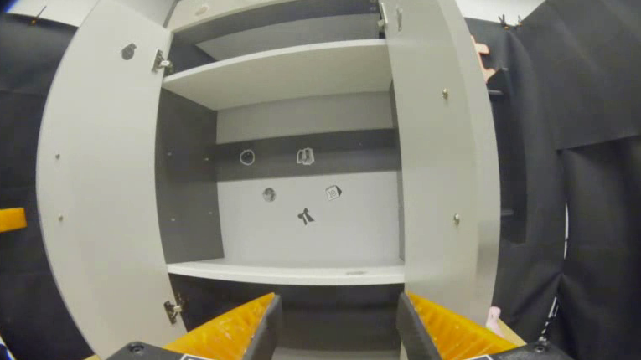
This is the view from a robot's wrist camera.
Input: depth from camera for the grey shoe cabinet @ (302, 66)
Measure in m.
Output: 0.47
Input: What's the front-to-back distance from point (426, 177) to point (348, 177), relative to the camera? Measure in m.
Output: 0.41
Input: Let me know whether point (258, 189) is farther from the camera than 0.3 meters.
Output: Yes.
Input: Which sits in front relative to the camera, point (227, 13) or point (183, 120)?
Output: point (227, 13)
